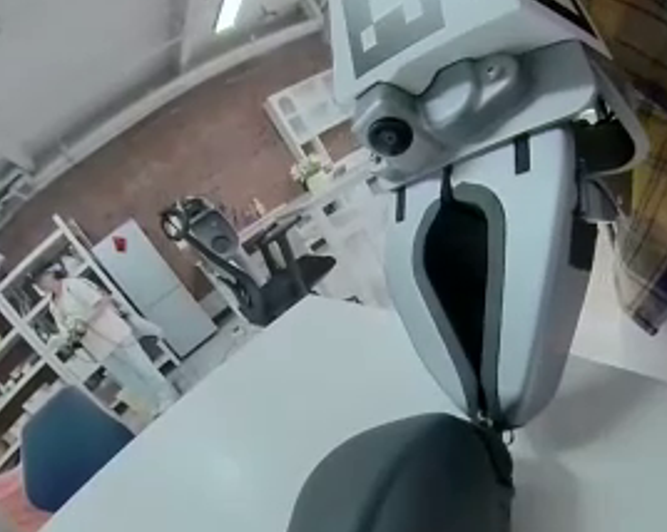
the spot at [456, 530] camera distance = 8.0 cm.
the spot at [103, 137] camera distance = 404.5 cm.
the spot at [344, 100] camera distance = 16.4 cm.
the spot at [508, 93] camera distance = 11.8 cm.
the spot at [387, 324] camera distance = 31.5 cm.
